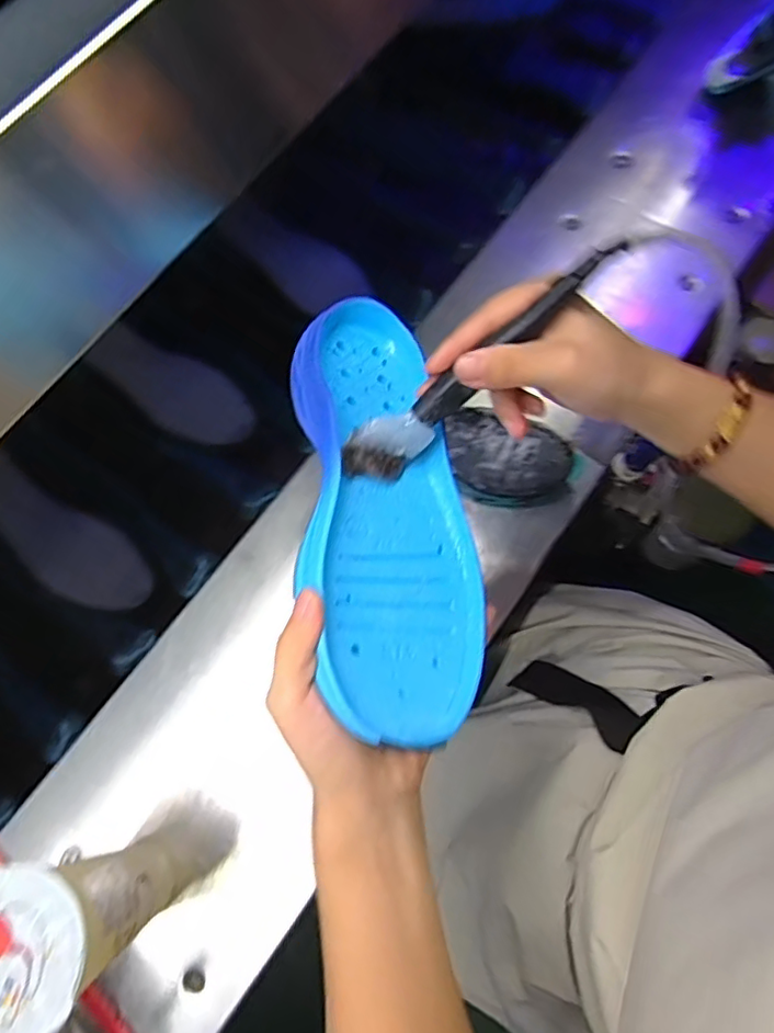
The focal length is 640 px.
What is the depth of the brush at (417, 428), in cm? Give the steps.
Opposite edges: (380, 480), (624, 238)
Actual size parallel to the image plane ≈ 17.3 cm
Apparent size = √((624 − 380)² + (480 − 238)²) = 344 px
Distance = focal length × actual size ÷ apparent size = 640 × 17.3 ÷ 344 = 32.2 cm
